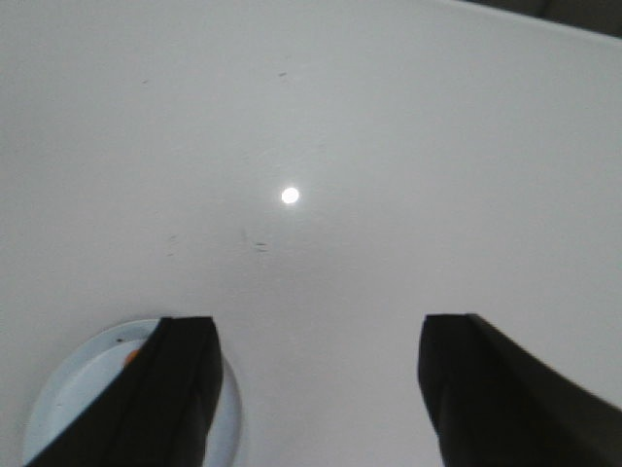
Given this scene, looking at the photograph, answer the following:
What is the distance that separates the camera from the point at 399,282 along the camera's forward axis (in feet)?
1.538

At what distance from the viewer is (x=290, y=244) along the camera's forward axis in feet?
1.596

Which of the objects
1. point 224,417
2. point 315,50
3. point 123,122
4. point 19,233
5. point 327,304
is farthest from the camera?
point 315,50

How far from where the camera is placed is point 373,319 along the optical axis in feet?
1.490

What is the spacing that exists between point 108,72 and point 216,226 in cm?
24.9

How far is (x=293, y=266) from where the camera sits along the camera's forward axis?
1.565 feet

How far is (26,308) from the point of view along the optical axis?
1.524ft

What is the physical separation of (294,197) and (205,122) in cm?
14.3

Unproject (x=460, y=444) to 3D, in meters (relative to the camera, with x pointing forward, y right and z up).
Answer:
(0.086, 0.027, -0.040)

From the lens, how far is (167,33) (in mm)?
604

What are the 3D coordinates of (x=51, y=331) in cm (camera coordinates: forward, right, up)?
(45.5, -24.1, -10.3)

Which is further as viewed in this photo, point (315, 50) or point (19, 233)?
point (315, 50)

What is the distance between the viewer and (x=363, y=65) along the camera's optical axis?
580 millimetres

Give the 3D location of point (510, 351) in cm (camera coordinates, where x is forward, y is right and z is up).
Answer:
(9.3, 3.9, -2.5)

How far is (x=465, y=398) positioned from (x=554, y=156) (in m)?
0.510

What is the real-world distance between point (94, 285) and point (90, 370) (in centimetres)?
8.1

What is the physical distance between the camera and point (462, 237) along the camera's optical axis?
488 millimetres

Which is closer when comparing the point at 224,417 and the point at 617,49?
the point at 224,417

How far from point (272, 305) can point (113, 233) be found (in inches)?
7.22

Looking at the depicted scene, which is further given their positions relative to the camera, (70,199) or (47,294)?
(70,199)

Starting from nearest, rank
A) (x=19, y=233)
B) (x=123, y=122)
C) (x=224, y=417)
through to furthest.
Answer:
1. (x=224, y=417)
2. (x=19, y=233)
3. (x=123, y=122)

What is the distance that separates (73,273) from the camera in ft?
1.568

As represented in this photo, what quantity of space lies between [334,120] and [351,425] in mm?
321
